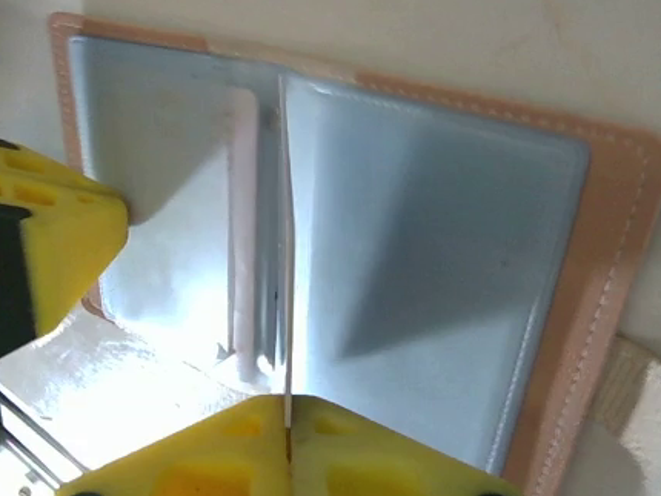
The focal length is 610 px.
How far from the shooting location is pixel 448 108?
0.119 metres

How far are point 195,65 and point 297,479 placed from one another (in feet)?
0.353

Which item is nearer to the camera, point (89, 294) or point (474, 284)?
point (474, 284)

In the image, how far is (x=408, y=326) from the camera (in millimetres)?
135

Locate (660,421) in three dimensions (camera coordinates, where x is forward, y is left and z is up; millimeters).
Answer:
(122, -63, -33)

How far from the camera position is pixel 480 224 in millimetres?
119

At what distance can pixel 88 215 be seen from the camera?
0.154m

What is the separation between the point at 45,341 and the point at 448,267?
8.05 inches

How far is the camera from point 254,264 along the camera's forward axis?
6.12 inches

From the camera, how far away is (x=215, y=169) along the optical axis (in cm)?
15.1

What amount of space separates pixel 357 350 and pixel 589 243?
0.058m

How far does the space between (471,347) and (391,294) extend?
20 mm

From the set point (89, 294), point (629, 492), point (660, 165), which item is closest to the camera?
point (660, 165)

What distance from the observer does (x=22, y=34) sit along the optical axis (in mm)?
184

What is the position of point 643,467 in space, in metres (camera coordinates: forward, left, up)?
(0.128, -0.062, -0.044)

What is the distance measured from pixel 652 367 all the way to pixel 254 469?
0.083 m

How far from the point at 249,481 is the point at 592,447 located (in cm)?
9.0

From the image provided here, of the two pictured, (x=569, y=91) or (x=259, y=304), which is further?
(x=259, y=304)

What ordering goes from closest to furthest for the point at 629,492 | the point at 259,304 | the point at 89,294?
1. the point at 629,492
2. the point at 259,304
3. the point at 89,294

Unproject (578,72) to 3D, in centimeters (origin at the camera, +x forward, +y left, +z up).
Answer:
(10.5, -4.2, 3.0)

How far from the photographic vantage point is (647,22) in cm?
9.6

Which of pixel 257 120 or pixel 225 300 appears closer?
pixel 257 120

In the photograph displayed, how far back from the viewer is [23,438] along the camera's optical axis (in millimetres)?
318
